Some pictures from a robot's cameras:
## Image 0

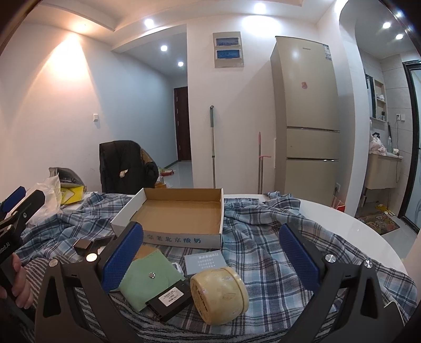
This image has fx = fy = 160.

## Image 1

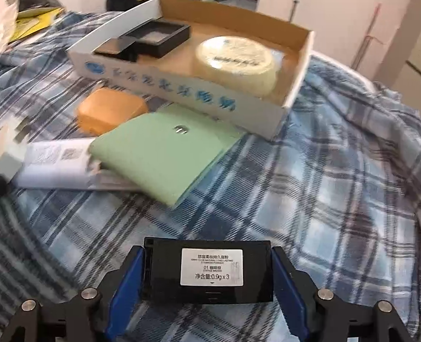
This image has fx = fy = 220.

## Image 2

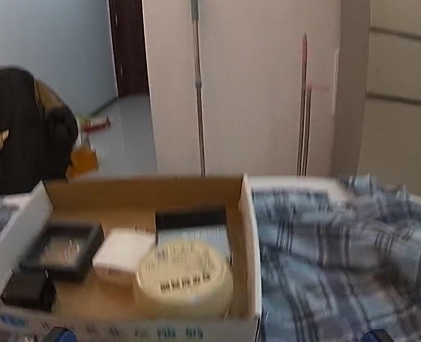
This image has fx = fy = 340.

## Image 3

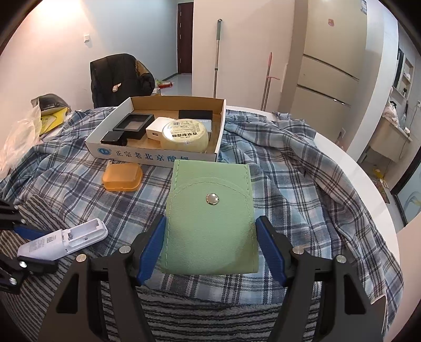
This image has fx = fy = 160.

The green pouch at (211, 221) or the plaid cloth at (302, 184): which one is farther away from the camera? the plaid cloth
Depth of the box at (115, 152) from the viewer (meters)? approx. 0.23 metres
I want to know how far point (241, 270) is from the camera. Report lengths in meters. approx. 0.10 metres
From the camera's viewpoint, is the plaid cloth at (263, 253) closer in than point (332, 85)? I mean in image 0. yep
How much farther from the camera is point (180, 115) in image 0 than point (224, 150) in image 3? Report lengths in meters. 4.02 metres
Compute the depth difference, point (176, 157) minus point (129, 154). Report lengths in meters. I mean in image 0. approx. 3.15 metres
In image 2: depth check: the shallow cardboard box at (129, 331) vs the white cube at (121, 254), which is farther the white cube
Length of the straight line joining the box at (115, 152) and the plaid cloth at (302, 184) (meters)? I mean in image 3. approx. 0.30 metres
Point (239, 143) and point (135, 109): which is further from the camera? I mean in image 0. point (135, 109)
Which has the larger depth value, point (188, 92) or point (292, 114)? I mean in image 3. point (188, 92)
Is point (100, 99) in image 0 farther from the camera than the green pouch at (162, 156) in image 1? yep
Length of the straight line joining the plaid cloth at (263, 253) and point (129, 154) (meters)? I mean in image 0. approx. 1.52 metres
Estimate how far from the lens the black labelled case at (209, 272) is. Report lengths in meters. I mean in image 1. approx. 0.10 metres
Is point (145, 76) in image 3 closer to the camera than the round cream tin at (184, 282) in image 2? nope
